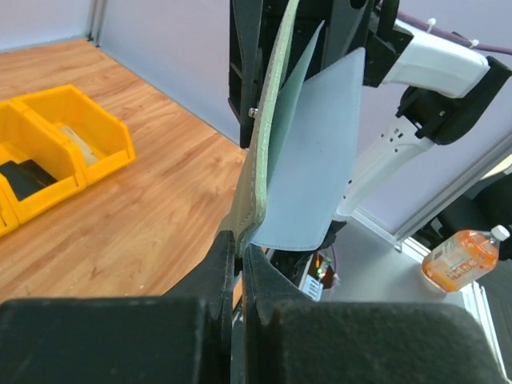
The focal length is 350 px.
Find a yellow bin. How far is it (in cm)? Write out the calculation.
Position in the image: (90, 131)
Edges: (50, 89), (119, 168)
Size in pixels = √((119 - 50)² + (168 - 89)²) = 105 px
Physical size ≈ 18.4 cm
Depth = focal length · physical size / size in pixels = 350 · 18.4 / 105 = 61.3 cm
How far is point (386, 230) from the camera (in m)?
0.922
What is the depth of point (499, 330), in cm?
224.6
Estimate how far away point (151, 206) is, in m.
0.631
